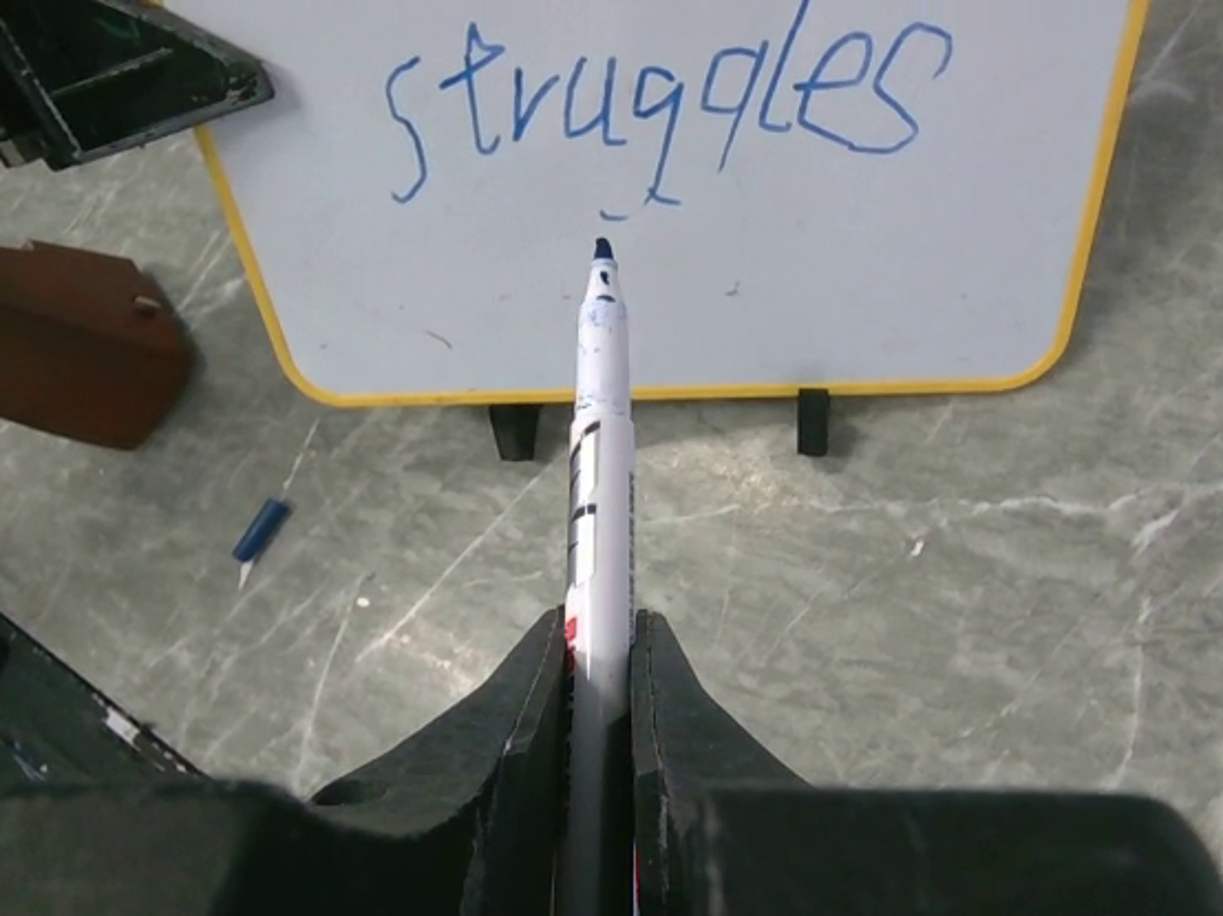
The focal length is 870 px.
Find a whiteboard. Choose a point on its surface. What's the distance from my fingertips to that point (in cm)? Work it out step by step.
Where the fingertips would meet: pixel (603, 633), depth ≈ 14.9 cm
Whiteboard: pixel (846, 193), depth ≈ 33.3 cm
Forward = object depth - fingertip depth = 33.3 - 14.9 = 18.4 cm
Right of the fingertips ≈ 8.7 cm
Down from the fingertips ≈ -14.7 cm
Total distance = √(forward² + right² + down²) = √(18.4² + 8.7² + (-14.7)²) = 25.1 cm
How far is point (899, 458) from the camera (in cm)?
38.7
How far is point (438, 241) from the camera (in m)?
0.36
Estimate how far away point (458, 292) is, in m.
0.37
